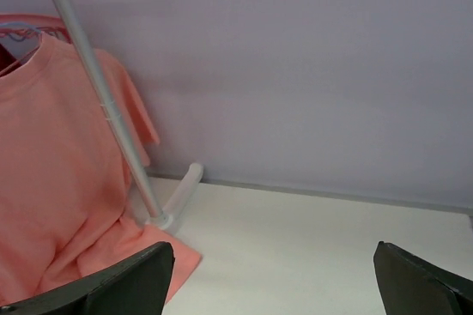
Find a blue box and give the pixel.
No blue box in this image.
